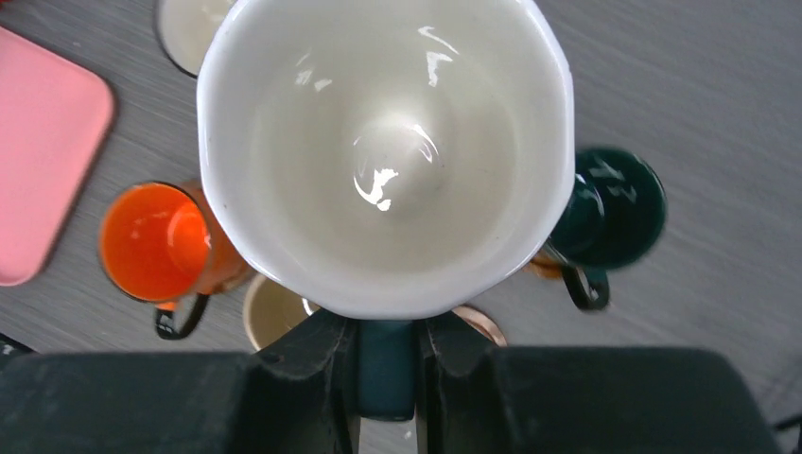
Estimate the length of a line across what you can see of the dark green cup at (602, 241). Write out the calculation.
Real size ≈ 12.3 cm
Edge pixels: (579, 307), (633, 154)
Size in pixels = √((633 − 579)² + (307 − 154)²) = 162 px
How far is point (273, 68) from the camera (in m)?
0.10
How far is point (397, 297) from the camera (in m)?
0.10
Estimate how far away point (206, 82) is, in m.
0.09
